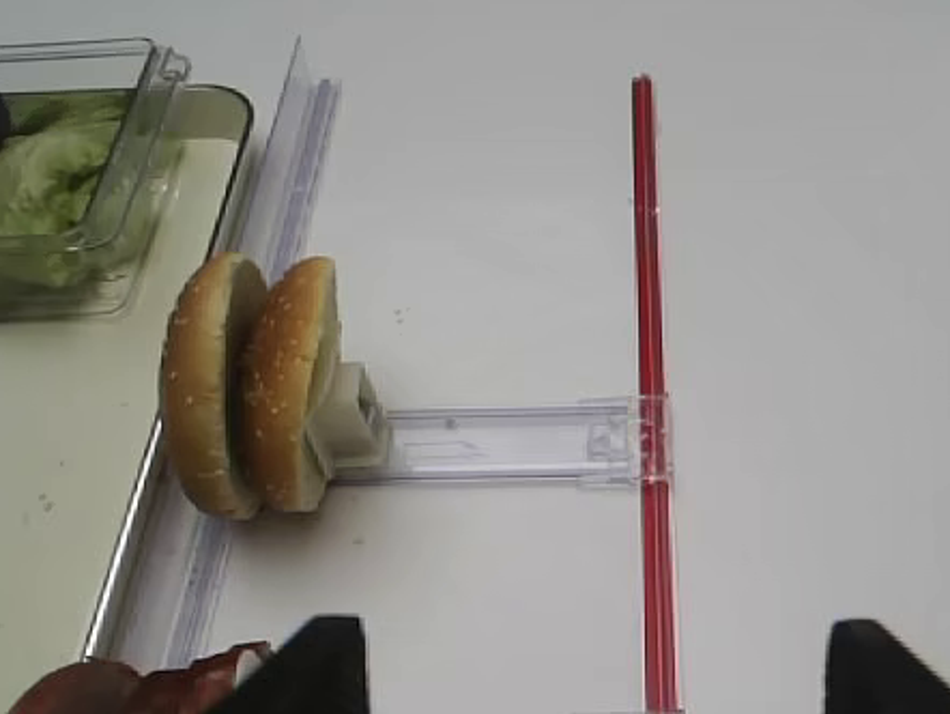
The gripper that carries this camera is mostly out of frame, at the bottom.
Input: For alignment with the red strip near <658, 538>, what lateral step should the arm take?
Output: Roughly 2.4 centimetres to the right.
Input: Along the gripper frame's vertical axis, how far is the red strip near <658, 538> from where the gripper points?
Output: Go 11.1 centimetres down.
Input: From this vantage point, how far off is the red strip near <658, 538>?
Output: It's 38.3 centimetres away.
